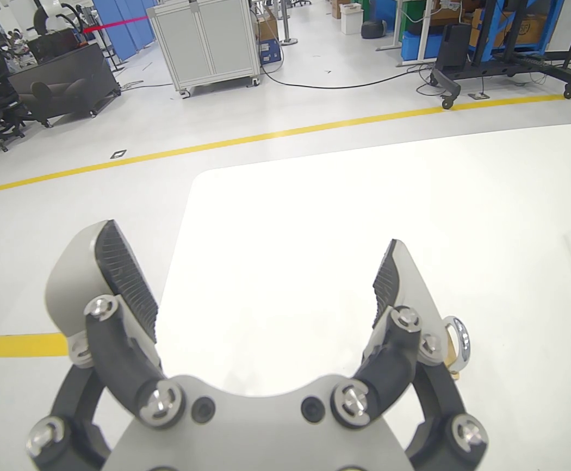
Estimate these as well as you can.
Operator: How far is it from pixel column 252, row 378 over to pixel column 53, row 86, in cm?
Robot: 392.2 cm
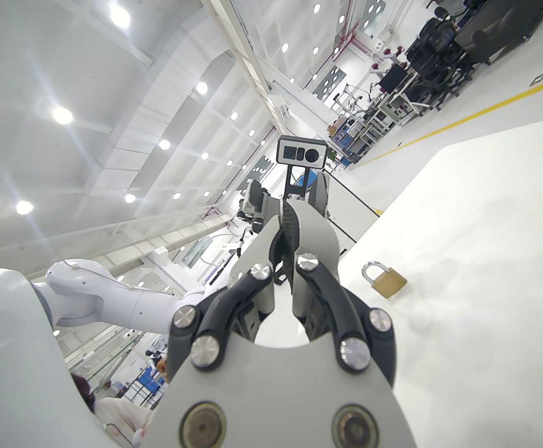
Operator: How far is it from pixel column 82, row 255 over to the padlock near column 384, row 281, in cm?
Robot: 558.3 cm
